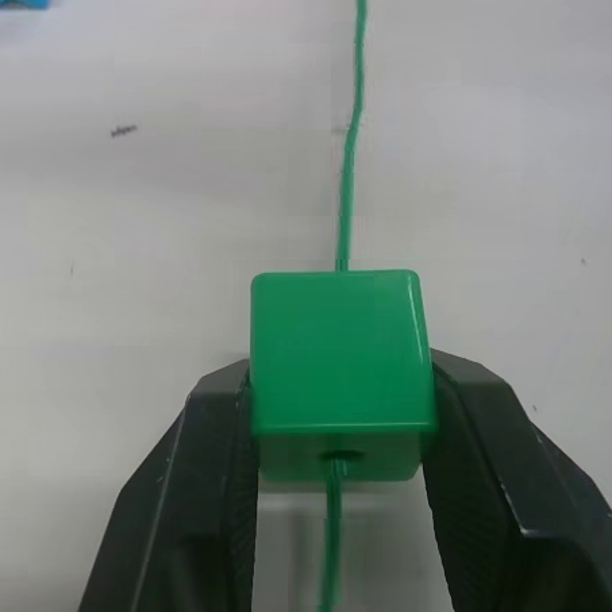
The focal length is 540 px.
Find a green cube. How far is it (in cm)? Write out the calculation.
Location: (338, 365)
Opposite edges: (340, 273), (345, 455)
Span in pixels = sqrt((345 - 340)^2 + (455 - 273)^2) = 182 px
Physical span ≈ 3.0 cm
Depth = focal length * physical span / span in pixels = 540 * 3.0 / 182 = 8.9 cm
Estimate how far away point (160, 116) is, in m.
0.152
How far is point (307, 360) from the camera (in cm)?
8.4
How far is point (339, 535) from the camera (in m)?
0.095
